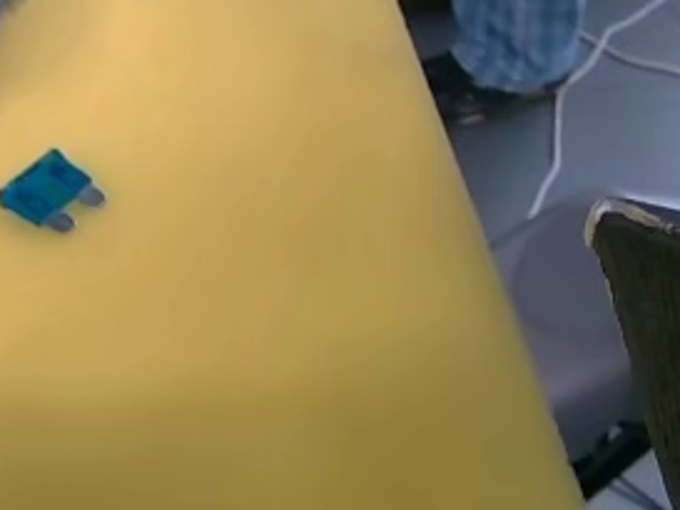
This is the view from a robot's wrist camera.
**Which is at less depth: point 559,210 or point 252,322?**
Point 252,322.

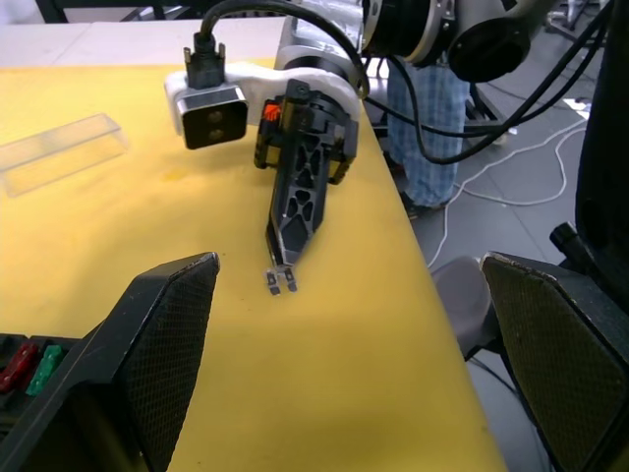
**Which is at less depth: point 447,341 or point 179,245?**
Point 447,341.

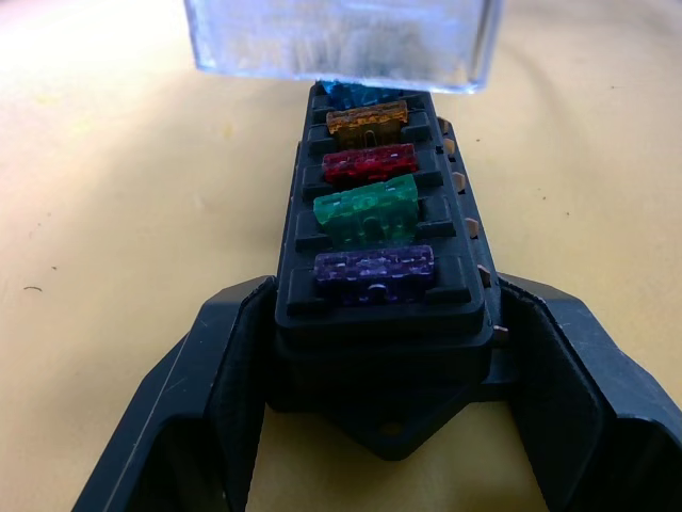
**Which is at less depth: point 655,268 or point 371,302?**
Point 371,302.

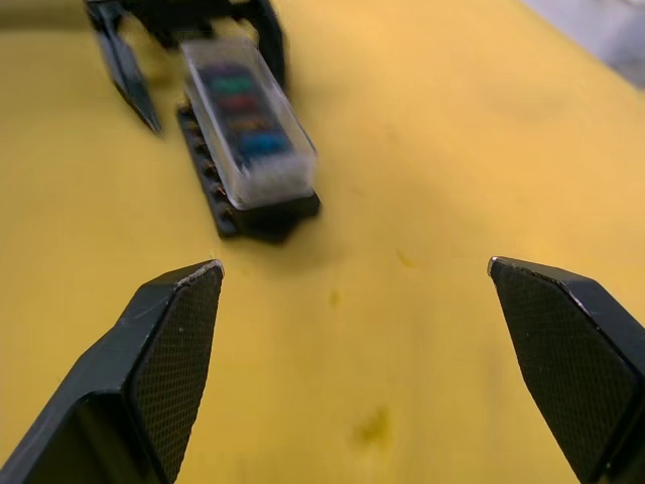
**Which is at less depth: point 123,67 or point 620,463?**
Point 620,463.

